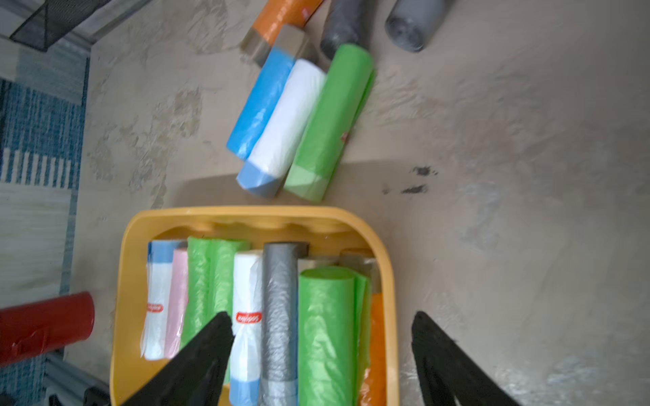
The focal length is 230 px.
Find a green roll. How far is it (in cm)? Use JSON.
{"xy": [350, 75], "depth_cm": 22.7}
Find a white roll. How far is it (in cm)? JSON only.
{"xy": [269, 161], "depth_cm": 25.9}
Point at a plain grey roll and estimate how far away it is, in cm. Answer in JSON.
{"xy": [278, 379], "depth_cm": 21.8}
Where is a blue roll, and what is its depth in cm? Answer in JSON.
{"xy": [274, 75], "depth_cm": 26.4}
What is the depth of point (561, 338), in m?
0.17
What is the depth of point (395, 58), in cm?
24.7
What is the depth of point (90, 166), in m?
0.53
